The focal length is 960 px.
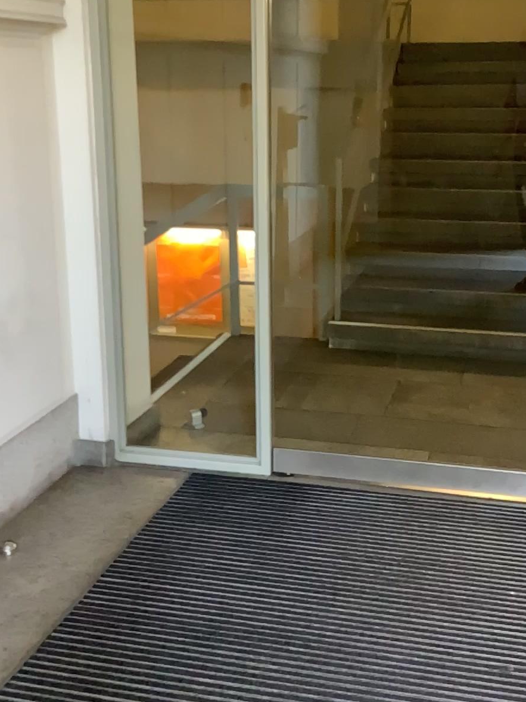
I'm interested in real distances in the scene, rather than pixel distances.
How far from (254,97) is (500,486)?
169 centimetres

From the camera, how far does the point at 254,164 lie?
3448 mm

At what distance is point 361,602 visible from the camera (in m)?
2.90

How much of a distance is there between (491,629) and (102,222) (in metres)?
2.07

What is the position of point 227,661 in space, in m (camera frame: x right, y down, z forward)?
(-0.09, 0.83, 2.64)

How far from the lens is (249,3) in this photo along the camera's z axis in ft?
10.9

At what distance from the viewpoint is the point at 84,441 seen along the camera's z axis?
3.93 m

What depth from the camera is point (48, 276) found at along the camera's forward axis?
3671mm

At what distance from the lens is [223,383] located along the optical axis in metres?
4.94

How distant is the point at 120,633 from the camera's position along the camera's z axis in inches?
109

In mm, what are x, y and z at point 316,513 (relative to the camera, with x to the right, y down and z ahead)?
(195, 581, 3485)

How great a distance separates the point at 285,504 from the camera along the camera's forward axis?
11.7ft

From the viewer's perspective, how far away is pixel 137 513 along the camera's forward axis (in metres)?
3.50

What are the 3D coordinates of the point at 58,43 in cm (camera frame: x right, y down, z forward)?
(-76, -114, 352)
